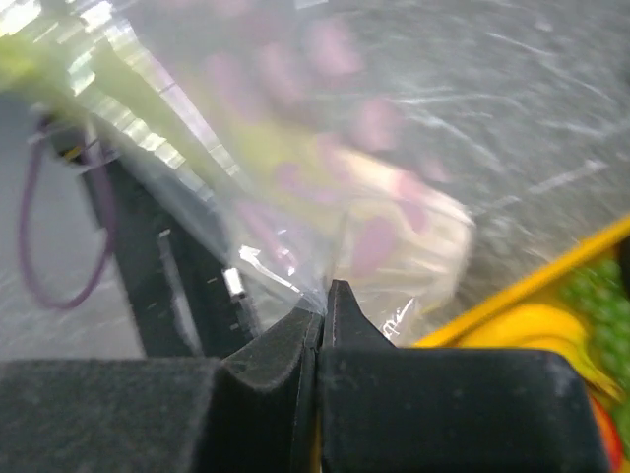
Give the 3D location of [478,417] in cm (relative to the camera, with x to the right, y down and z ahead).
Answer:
(1.2, 1.3, 3.0)

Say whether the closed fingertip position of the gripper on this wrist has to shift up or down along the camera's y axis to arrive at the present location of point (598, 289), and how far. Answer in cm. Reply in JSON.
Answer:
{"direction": "down", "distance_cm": 3.6}

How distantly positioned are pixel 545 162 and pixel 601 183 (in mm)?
70

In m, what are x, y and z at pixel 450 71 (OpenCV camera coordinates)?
(0.158, -0.192, 0.485)

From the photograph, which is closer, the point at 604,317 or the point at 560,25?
the point at 604,317

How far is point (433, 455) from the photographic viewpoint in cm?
2.9

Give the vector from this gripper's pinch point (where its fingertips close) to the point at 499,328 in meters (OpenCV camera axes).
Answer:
(0.169, 0.069, 0.242)

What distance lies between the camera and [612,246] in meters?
0.417

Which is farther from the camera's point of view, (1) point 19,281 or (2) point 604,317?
(1) point 19,281

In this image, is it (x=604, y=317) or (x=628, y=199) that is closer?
(x=604, y=317)

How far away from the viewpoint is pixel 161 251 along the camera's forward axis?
466mm

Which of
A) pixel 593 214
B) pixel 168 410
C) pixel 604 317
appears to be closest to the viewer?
pixel 168 410

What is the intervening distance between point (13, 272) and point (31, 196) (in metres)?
0.082

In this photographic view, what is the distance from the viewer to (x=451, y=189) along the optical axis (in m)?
0.468

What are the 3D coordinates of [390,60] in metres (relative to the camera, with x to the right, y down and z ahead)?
(0.088, -0.204, 0.489)

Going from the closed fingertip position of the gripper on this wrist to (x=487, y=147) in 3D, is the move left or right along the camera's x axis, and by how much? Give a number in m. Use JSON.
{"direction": "right", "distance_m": 0.191}

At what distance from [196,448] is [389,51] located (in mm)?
522

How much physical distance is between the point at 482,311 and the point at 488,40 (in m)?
0.321

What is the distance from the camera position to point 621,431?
387 mm

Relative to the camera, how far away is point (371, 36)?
1.618ft

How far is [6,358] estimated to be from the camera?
460mm

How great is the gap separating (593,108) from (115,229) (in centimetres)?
55.6

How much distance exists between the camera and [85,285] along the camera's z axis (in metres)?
0.465

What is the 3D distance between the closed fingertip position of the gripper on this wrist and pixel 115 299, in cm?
38.2

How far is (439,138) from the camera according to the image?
18.72 inches

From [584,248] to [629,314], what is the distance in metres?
0.088

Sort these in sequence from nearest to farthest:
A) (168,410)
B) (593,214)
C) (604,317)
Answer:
(168,410) → (604,317) → (593,214)
